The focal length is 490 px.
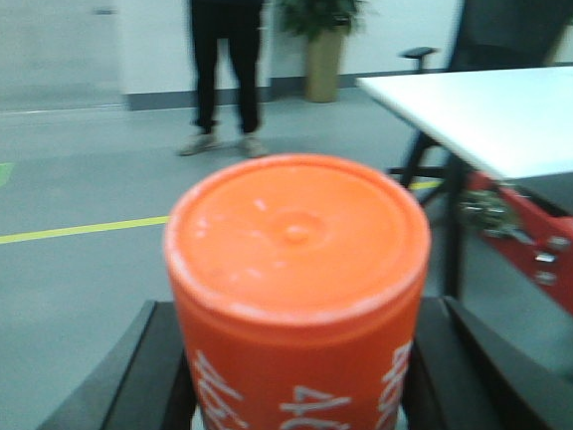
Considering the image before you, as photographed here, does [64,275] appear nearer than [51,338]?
No

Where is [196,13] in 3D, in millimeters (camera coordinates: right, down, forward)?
(-437, -984, 2387)

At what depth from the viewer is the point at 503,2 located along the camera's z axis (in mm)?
2009

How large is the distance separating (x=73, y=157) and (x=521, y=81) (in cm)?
219.4

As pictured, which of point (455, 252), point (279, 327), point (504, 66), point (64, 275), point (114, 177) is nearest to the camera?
point (279, 327)

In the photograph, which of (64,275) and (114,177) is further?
(114,177)

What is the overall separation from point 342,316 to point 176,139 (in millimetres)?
2947

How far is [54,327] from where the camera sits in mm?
1550

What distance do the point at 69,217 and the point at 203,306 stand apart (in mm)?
2233

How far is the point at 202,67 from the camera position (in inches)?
100.32

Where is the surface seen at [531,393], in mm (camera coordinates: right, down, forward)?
(36, 26, 73)

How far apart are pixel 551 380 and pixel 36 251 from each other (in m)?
2.073

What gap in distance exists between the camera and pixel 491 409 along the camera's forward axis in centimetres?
7.9

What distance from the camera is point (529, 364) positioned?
83 mm

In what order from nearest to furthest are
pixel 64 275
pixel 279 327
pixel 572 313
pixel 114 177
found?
1. pixel 279 327
2. pixel 572 313
3. pixel 64 275
4. pixel 114 177

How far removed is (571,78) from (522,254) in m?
1.042

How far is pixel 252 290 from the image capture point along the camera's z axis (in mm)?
72

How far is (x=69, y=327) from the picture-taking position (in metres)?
1.550

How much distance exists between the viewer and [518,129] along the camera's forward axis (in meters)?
1.064

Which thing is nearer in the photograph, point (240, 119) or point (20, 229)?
point (20, 229)

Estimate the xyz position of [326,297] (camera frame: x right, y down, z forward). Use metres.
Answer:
(0.006, 0.012, 0.071)

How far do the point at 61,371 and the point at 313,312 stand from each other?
1533 millimetres

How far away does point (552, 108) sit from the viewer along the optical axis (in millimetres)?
1198
